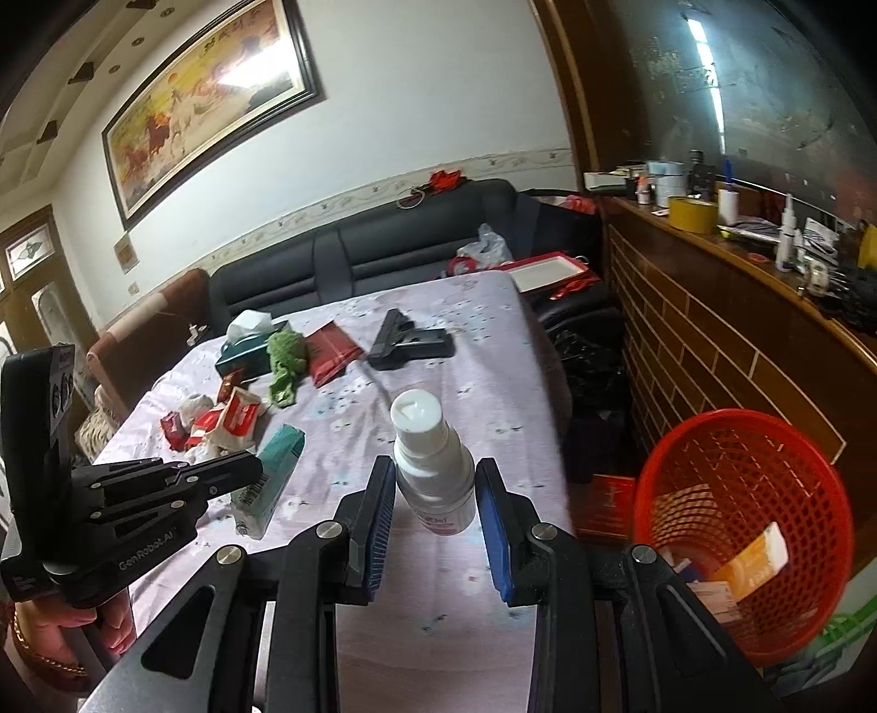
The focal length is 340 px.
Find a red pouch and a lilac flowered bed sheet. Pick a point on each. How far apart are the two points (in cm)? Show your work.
Red pouch: at (333, 350), depth ≈ 49.1 cm
Lilac flowered bed sheet: at (437, 642), depth ≈ 16.7 cm
Offset across the image ≈ 26.0 cm
Depth offset = 49.1 − 16.7 = 32.4 cm
Distance = √(offset across the image² + depth offset²) = √(26.0² + 32.4²) = 41.5 cm
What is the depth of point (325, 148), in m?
1.38
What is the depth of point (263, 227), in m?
1.65
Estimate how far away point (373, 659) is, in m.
0.16
